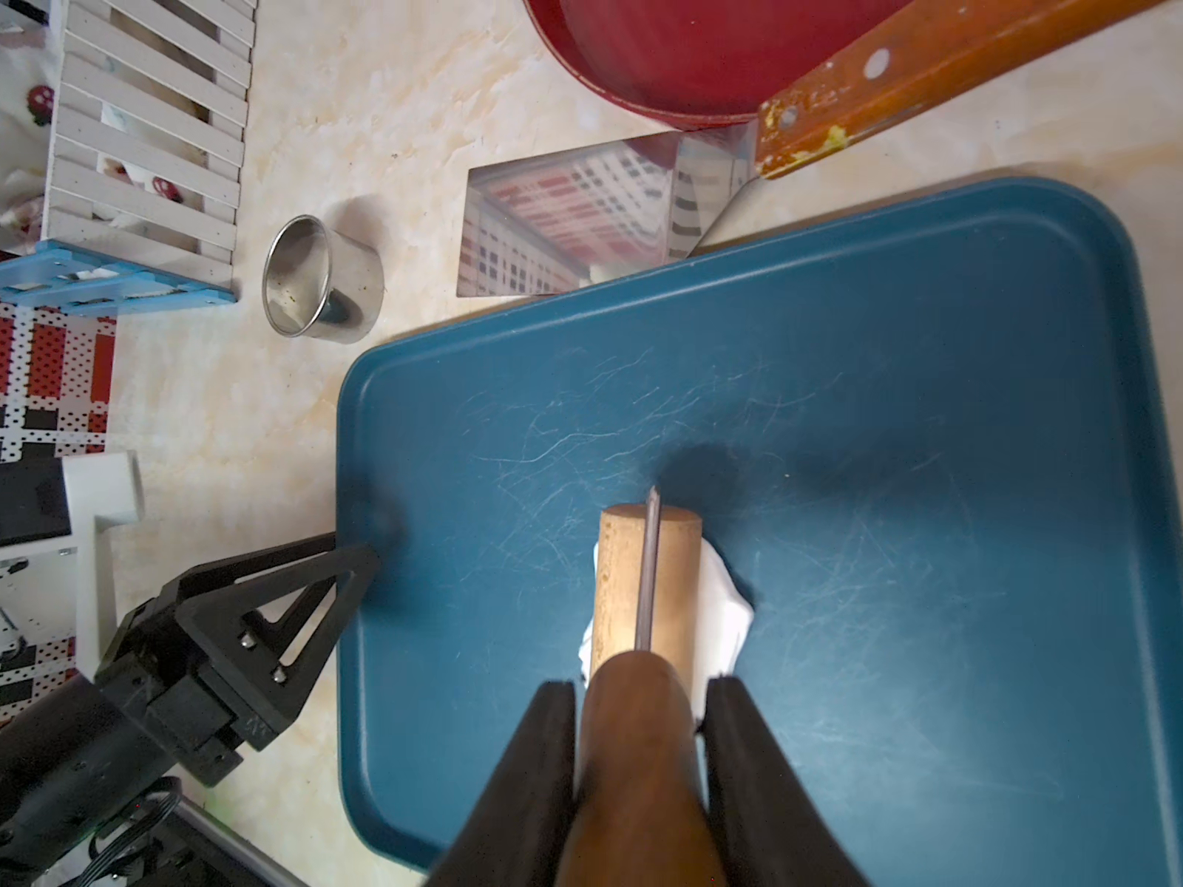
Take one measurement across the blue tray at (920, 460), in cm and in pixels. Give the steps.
Real size ~ 37.9 cm
Edge pixels: (338, 540), (1181, 532)
Apparent size = sqrt((1181 - 338)**2 + (540 - 532)**2) = 843 px
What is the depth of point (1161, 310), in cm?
15.5
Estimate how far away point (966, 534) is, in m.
0.17
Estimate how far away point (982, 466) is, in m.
0.17
